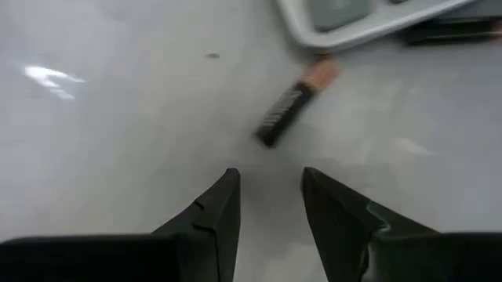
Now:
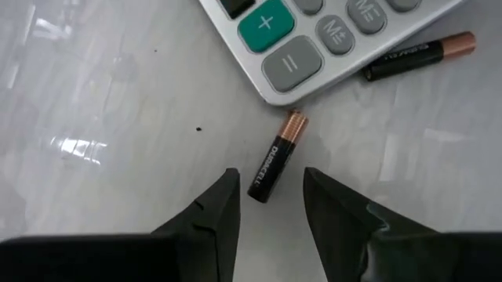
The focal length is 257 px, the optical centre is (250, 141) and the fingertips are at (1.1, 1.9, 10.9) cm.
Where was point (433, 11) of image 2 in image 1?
out of view
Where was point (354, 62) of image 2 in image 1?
[408, 15]
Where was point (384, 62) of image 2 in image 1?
[437, 26]
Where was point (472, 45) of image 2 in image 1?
out of view
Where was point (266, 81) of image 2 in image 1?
[305, 16]
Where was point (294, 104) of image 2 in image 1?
[329, 49]
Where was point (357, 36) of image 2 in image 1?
out of view
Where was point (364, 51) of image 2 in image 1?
[420, 6]
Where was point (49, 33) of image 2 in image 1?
out of view
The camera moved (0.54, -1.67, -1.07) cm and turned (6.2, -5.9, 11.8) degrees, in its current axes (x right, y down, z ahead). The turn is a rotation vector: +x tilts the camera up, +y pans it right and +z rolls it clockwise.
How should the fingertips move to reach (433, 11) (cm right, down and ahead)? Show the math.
Match in image 1: out of view, so can't triangulate
Depth by eye: about 9.9 cm
Right of the camera = (x - centre x) * depth / focal length = (433 - 250) * 9.9 / 257 = 7.0 cm
Down from the camera = (y - centre y) * depth / focal length = (11 - 141) * 9.9 / 257 = -5.0 cm
Offset = (right, down, depth) - fingertips = (7.0, -5.0, 9.9) - (1.1, 1.9, 10.9) = (5.9, -6.9, -1.0) cm
Between the fingers? no
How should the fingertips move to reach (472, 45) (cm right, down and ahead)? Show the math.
Match in image 1: out of view, so can't triangulate
Depth by eye: about 10.7 cm
Right of the camera: about 9.4 cm
Down from the camera: about -4.1 cm
Offset = (right, down, depth) - fingertips = (9.4, -4.1, 10.7) - (1.1, 1.9, 10.9) = (8.3, -6.0, -0.2) cm
Between the fingers? no
